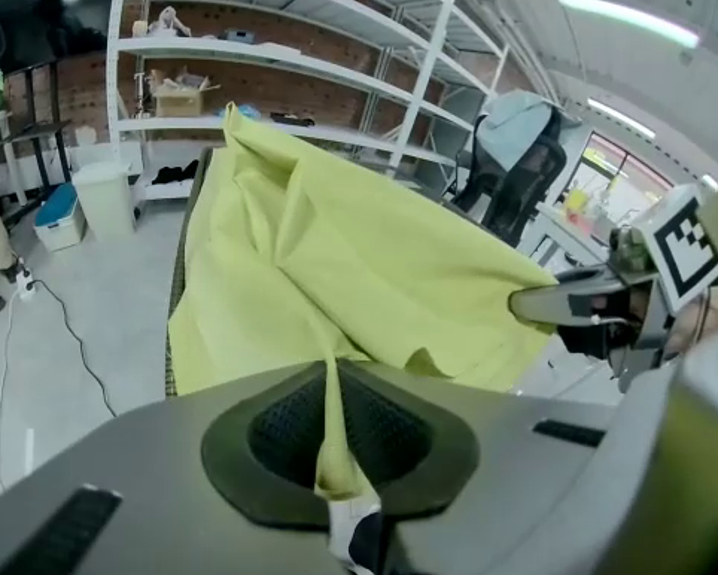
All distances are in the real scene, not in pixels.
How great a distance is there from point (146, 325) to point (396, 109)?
107.88 inches

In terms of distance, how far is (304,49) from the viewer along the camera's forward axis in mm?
1147

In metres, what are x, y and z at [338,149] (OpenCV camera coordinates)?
(-0.177, -1.392, 2.000)

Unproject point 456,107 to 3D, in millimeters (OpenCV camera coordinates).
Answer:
(1168, -1951, 1971)

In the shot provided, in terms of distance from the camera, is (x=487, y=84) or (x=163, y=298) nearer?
(x=163, y=298)

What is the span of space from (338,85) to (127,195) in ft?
6.145

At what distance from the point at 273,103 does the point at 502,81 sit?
128.96 inches

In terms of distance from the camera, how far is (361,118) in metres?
1.846

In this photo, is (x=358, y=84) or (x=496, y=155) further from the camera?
(x=358, y=84)

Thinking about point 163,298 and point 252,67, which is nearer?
point 163,298

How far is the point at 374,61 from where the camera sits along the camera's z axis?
1462 mm

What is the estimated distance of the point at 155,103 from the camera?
637 millimetres

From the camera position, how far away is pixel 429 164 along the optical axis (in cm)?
246.4

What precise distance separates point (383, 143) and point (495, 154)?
101.1cm

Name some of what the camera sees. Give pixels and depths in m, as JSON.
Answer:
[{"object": "shelves", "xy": [274, 52], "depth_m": 0.723}]

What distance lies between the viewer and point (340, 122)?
179.0 centimetres

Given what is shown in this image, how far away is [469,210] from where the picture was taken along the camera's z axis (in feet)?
3.659

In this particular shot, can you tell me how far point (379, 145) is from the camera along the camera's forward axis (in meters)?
1.539
